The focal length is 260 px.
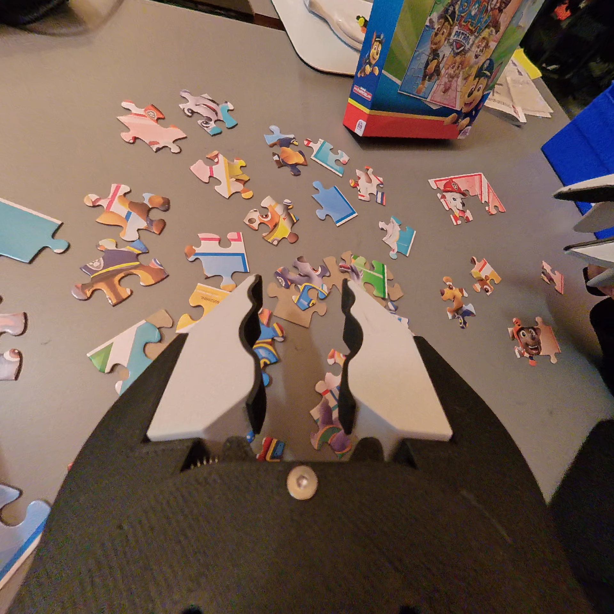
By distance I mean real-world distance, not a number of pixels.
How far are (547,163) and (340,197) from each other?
0.463m

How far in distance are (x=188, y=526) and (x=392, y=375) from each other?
6.0 centimetres

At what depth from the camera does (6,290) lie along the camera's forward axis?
147 millimetres

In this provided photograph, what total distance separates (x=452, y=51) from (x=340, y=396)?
345mm

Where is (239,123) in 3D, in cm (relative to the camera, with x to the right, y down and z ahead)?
(-6.5, -17.4, 24.5)

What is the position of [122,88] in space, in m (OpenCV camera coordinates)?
(-0.153, -0.181, 0.213)

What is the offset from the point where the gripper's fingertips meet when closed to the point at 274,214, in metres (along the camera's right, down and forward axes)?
(-0.028, -0.067, 0.073)

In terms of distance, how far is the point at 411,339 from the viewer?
0.092 metres

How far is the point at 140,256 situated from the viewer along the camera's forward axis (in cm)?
17.8

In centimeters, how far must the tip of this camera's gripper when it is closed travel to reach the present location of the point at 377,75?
23.3

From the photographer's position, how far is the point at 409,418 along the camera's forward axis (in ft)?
0.217

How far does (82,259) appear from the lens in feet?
0.543

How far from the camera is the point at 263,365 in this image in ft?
0.594

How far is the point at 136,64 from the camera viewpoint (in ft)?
0.741

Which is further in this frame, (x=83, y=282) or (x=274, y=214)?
(x=274, y=214)

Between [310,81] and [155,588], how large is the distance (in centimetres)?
40.5

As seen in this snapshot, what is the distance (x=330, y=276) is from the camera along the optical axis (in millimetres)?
226

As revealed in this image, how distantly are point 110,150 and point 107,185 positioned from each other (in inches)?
1.27

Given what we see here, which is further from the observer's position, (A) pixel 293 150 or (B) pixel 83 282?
(A) pixel 293 150

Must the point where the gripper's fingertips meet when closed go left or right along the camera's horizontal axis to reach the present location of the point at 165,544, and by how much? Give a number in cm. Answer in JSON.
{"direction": "left", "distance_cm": 2.3}

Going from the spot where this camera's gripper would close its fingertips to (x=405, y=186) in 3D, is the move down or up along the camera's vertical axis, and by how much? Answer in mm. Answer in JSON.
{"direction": "up", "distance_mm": 127}

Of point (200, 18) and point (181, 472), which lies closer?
point (181, 472)

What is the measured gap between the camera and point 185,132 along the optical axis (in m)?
0.222

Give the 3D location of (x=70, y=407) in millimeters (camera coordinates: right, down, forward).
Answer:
(-129, 55, 141)

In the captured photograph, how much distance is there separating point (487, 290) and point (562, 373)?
0.414 feet

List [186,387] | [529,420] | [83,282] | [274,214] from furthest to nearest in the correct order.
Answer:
1. [529,420]
2. [274,214]
3. [83,282]
4. [186,387]

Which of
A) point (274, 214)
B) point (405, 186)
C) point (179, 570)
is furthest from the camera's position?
point (405, 186)
